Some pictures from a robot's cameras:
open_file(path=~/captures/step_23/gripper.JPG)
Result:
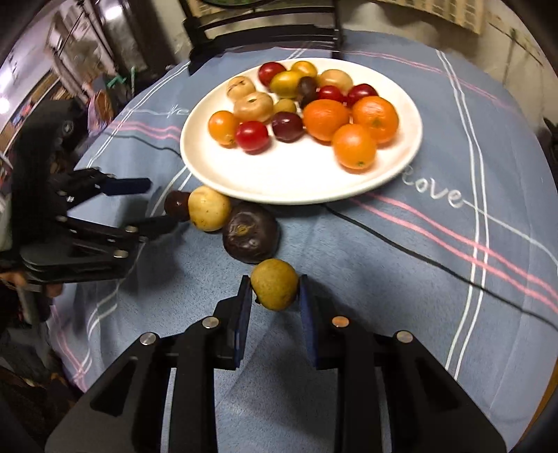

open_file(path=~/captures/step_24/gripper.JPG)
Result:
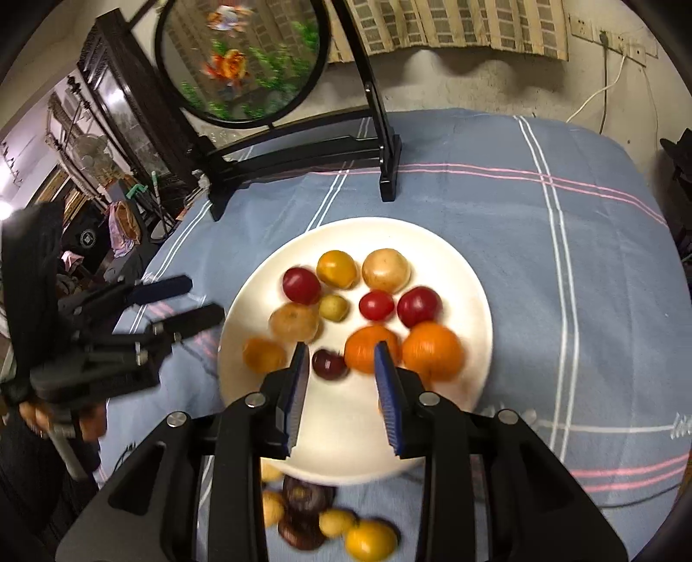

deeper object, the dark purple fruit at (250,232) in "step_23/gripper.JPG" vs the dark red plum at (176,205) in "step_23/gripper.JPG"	The dark red plum
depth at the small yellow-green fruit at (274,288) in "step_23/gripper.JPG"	10.9 cm
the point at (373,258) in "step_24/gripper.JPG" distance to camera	24.5 cm
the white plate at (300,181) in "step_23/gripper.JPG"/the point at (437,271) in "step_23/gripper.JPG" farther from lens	The white plate at (300,181) in "step_23/gripper.JPG"
